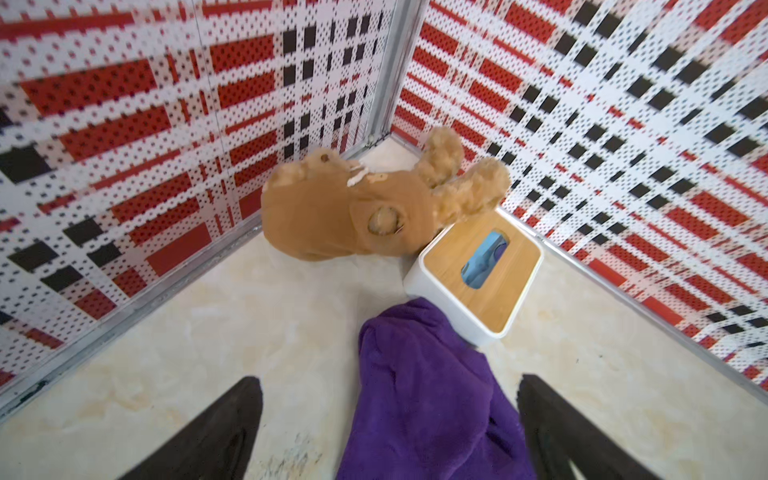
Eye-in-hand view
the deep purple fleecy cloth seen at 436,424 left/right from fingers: 0.04 m to the right
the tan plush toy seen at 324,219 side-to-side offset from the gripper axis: 0.07 m to the left
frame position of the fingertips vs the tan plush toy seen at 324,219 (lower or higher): lower
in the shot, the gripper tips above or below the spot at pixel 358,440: above
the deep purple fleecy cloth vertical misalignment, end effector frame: 0.15 m down
